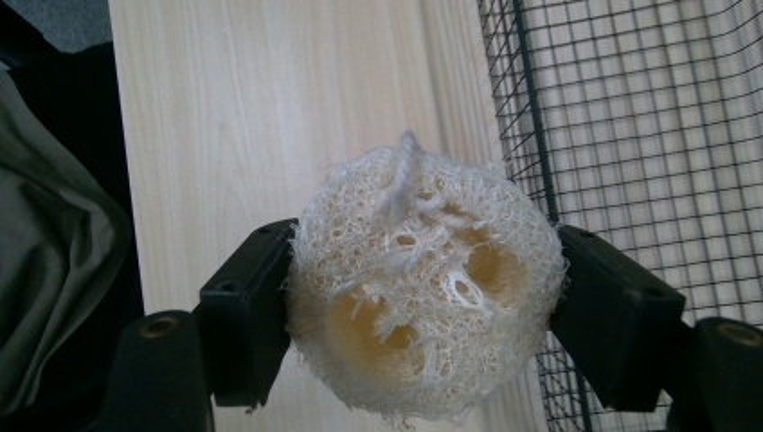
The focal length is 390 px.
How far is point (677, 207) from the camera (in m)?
0.229
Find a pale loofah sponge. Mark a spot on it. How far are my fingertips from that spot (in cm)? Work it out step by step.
Where the fingertips would meet: pixel (411, 238), depth ≈ 11.2 cm
Pale loofah sponge: pixel (427, 274), depth ≈ 7.0 cm
Ahead = object depth − fingertip depth = 7.0 − 11.2 = -4.2 cm
Right of the fingertips ≈ 0.0 cm
Down from the fingertips ≈ 0.4 cm
Total distance = √(ahead² + right² + down²) = √((-4.2)² + 0.0² + 0.4²) = 4.2 cm
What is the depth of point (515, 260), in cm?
7.2
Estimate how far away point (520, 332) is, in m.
0.074
